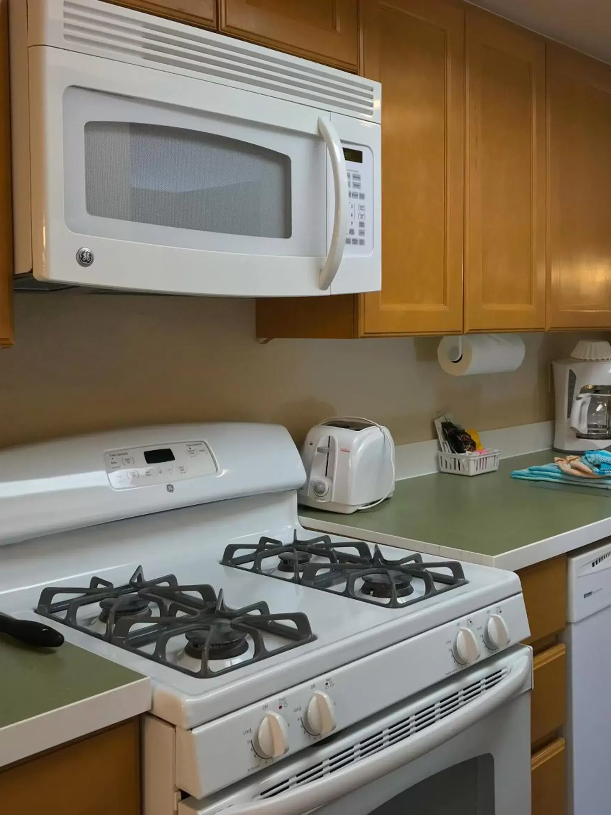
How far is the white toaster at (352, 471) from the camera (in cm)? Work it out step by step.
Opposite edges: (302, 463), (395, 463)
True span: about 19.8 cm
Span in the image = 395 - 302 = 93 px
Focal length: about 890 px
Distance = focal length * true span / span in the image = 890 * 19.8 / 93 = 189.5 cm
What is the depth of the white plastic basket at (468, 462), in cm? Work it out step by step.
Opposite edges: (436, 462), (500, 461)
True span: about 16.9 cm
Span in the image = sqrt((500 - 436)^2 + (462 - 461)^2) = 64 px
Distance = focal length * true span / span in the image = 890 * 16.9 / 64 = 235.0 cm
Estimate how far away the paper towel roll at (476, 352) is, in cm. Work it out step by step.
Opposite edges: (437, 358), (525, 350)
True span: about 23.3 cm
Span in the image = sqrt((525 - 437)^2 + (358 - 350)^2) = 88 px
Distance = focal length * true span / span in the image = 890 * 23.3 / 88 = 235.6 cm
